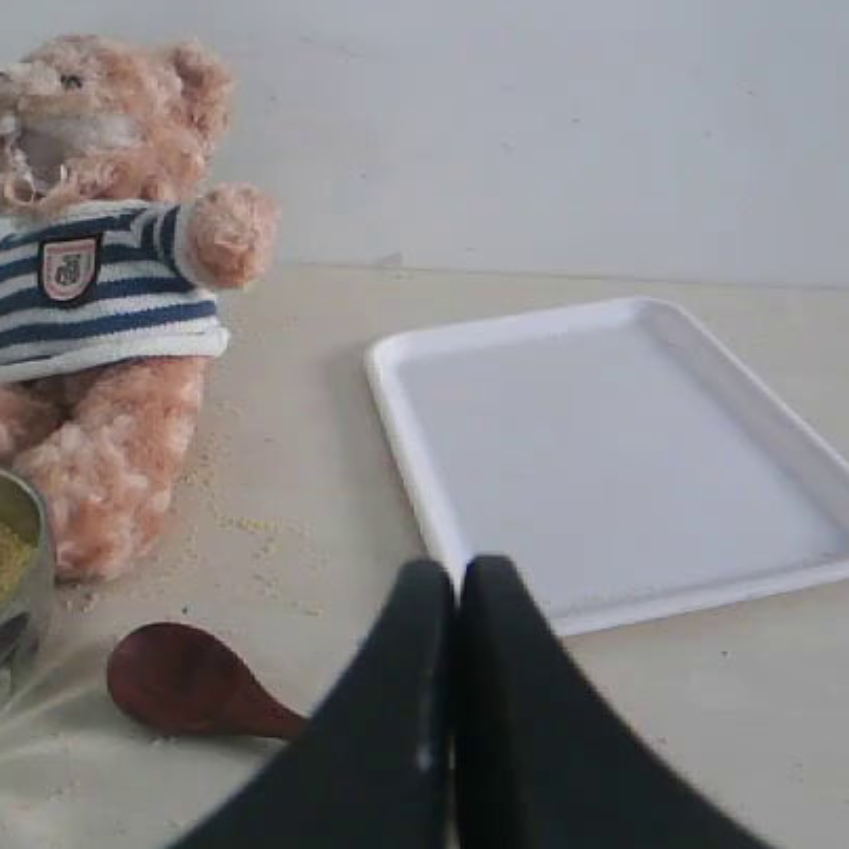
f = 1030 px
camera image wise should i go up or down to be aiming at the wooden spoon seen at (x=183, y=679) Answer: It's down.
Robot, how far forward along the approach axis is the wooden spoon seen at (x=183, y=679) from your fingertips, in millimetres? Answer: Looks like 211 mm.
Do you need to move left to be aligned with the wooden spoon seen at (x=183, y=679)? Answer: Yes.
